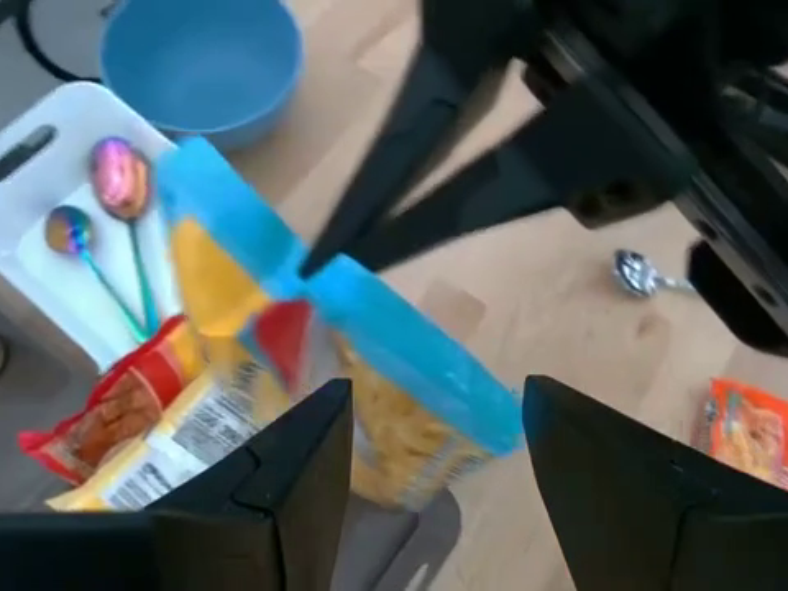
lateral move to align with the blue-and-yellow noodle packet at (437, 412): 0.2 cm to the right.
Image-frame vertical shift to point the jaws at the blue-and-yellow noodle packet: Down.
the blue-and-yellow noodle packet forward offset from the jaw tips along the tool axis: 1.0 cm.
